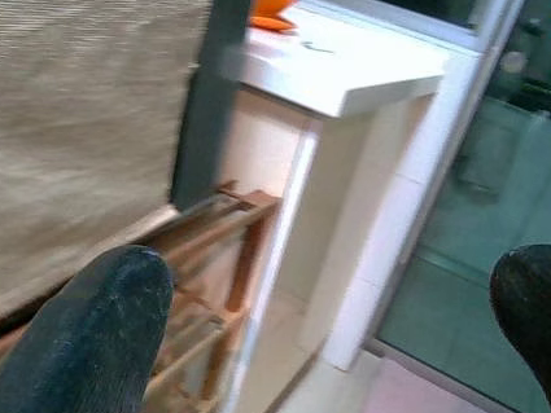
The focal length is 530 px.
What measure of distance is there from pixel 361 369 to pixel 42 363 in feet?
4.366

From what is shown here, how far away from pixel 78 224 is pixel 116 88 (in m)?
0.101

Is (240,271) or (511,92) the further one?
(511,92)

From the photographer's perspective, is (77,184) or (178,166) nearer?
(77,184)

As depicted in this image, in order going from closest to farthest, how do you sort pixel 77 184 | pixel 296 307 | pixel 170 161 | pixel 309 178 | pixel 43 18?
pixel 43 18 → pixel 77 184 → pixel 170 161 → pixel 309 178 → pixel 296 307

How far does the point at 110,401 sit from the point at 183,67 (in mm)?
393

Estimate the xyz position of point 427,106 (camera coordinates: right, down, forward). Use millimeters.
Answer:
(298, -195, 1033)

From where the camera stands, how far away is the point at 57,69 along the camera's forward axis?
1.054ft

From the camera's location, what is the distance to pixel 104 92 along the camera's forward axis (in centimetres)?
36.4

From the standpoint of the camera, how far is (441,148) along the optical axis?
1050 mm

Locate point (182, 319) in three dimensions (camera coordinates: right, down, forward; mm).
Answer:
(-123, 149, 691)

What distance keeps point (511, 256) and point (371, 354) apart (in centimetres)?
134.6

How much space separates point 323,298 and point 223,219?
47.4cm

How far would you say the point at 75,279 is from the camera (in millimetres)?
81

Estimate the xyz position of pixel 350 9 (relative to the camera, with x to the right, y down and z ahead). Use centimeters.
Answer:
(15.4, -40.1, 108.8)

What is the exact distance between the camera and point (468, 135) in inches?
44.82

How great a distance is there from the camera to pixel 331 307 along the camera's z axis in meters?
1.144

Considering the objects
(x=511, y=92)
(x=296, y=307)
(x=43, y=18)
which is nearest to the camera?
(x=43, y=18)

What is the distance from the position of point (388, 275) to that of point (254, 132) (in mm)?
639

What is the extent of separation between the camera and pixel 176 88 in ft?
1.437

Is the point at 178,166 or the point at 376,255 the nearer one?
the point at 178,166

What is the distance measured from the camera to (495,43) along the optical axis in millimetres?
1053

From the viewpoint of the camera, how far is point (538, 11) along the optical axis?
101.7cm
